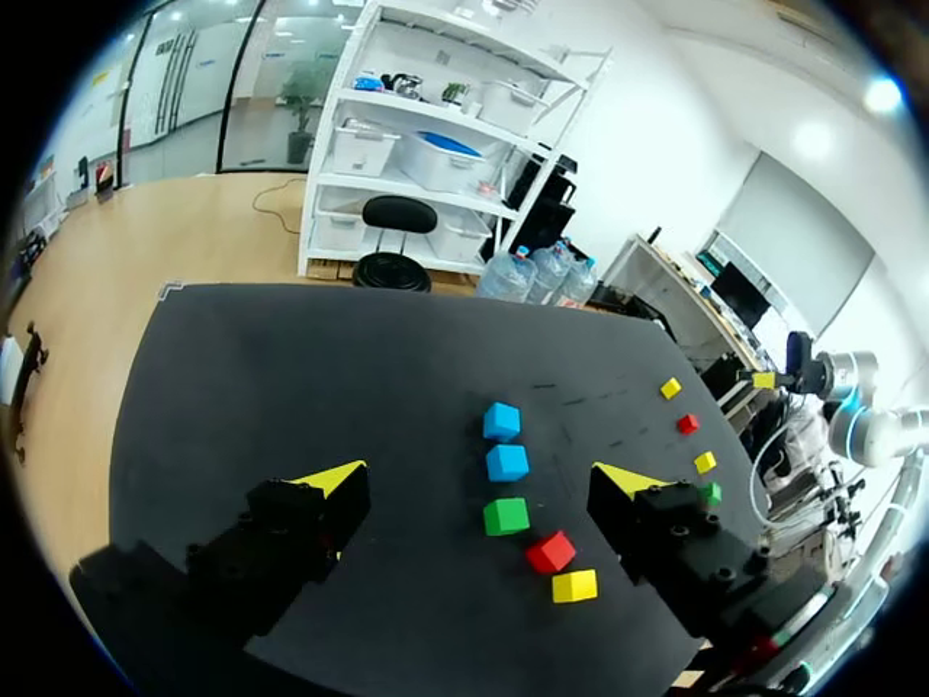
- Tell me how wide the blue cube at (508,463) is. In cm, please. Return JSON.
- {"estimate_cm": 4.1}
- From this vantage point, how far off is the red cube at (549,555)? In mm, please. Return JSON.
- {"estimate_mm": 227}
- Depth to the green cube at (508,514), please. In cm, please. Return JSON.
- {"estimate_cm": 24.3}
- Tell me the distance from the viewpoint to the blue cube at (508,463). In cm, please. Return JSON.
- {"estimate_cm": 28.2}
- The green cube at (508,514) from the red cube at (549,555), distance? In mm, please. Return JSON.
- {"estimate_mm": 56}
